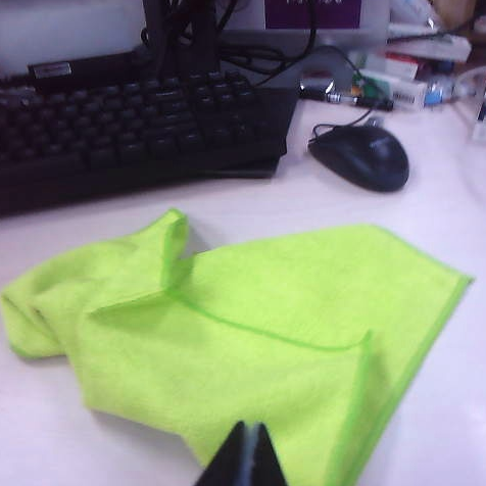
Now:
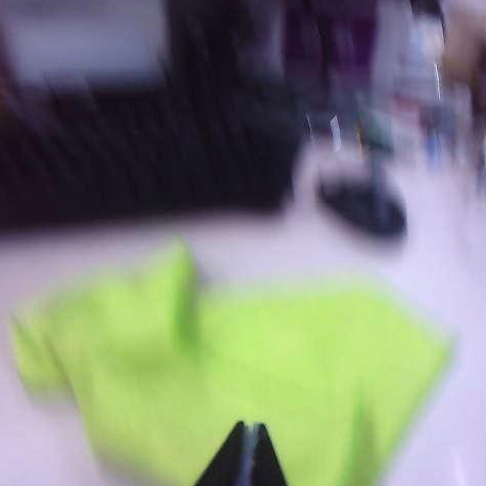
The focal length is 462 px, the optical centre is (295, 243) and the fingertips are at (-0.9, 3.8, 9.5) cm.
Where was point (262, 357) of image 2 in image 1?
[261, 310]
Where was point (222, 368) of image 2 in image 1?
[218, 324]
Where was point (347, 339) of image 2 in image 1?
[351, 284]
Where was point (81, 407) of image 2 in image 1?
[74, 372]
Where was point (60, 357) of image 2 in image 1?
[52, 327]
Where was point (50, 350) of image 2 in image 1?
[41, 321]
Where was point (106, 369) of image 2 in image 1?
[97, 334]
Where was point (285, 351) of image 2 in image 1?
[285, 301]
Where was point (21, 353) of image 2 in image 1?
[13, 326]
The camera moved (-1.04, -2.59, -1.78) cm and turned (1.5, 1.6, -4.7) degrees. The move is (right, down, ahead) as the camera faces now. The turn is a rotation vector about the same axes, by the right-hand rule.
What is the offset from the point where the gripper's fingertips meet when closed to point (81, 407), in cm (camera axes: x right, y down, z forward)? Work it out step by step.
Match in image 1: (74, 372)
Lens distortion: small
Without the rotation = (74, 372) rotated by (-1.5, -1.6, 4.7) degrees = (46, 368)
Shift in y = 368 - 407 = -39 px
Pixels from centre = 368 - 243 = 125 px
Depth = (focal length * move down - pixels from centre * move ahead) / shift = (462 * (-2.59) - 125 * (-1.78)) / (-39) = (-1196.58 - (-222.5)) / (-39) = -974.08 / (-39) = 25.0 cm
Right of the camera = (x - centre x) * depth / focal length = (81 - 295) * 25.0 / 462 = -11.6 cm
Down from the camera = (y - centre y) * depth / focal length = (407 - 243) * 25.0 / 462 = 8.9 cm
From the fingertips = (right, down, depth) - fingertips = (-11.6, 8.9, 25.0) - (-0.9, 3.8, 9.5) = (-10.7, 5.1, 15.5) cm
Between the fingers? no
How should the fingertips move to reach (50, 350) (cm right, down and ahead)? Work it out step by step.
Match in image 1: (41, 321)
Lens distortion: small
Without the rotation = (41, 321) rotated by (-1.5, -1.6, 4.7) degrees = (17, 313)
Shift in y = 313 - 350 = -37 px
Pixels from centre = 313 - 243 = 70 px
Depth = (focal length * move down - pixels from centre * move ahead) / shift = (462 * (-2.59) - 70 * (-1.78)) / (-37) = (-1196.58 - (-124.6)) / (-37) = -1071.98 / (-37) = 29.0 cm
Right of the camera = (x - centre x) * depth / focal length = (50 - 295) * 29.0 / 462 = -15.4 cm
Down from the camera = (y - centre y) * depth / focal length = (350 - 243) * 29.0 / 462 = 6.7 cm
From the fingertips = (right, down, depth) - fingertips = (-15.4, 6.7, 29.0) - (-0.9, 3.8, 9.5) = (-14.5, 2.9, 19.5) cm
Between the fingers? no
